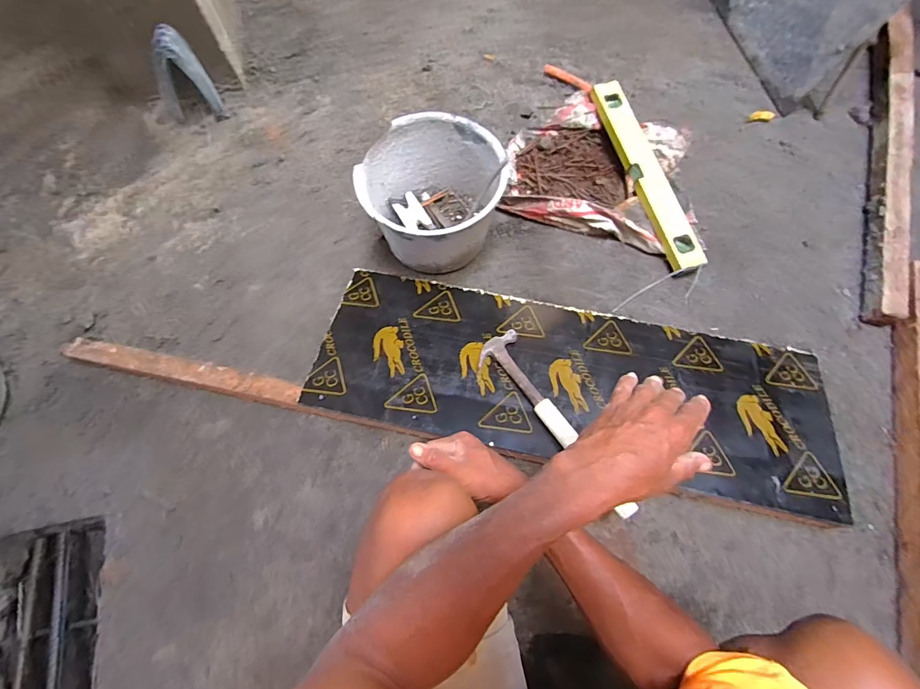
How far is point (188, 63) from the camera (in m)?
0.939
